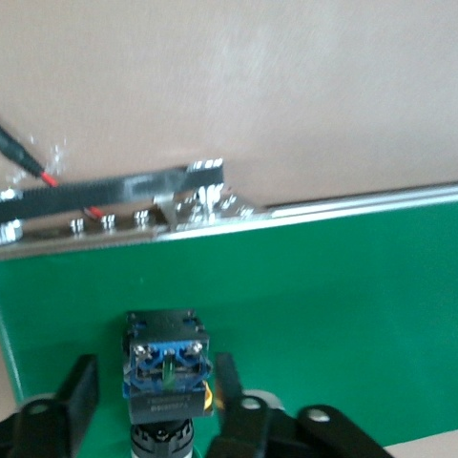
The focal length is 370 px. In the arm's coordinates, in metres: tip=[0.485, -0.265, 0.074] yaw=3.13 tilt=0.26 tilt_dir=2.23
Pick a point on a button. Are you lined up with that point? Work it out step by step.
Button: pixel (167, 367)
Spot straight below the gripper: (156, 372)
Gap right in the image ≈ 0.003 m
Gap up in the image ≈ 0.017 m
Image right, in the arm's axes = (cos(yaw), sin(yaw)) = (cos(3.13), sin(3.13)) = (-1.000, 0.012)
Image up, in the arm's axes = (-sin(yaw), cos(yaw)) = (-0.012, -1.000)
Move = gap right × image right + gap up × image up = 0.003 × (-1.000, 0.012) + 0.017 × (-0.012, -1.000) = (-0.003, -0.017) m
Target = tip + move = (0.485, -0.265) + (-0.003, -0.017) = (0.482, -0.282) m
Distance to move = √((-0.003)² + (-0.017)²) = 0.017 m
Lined up (within 0.02 m)? 0.017 < 0.02, so yes
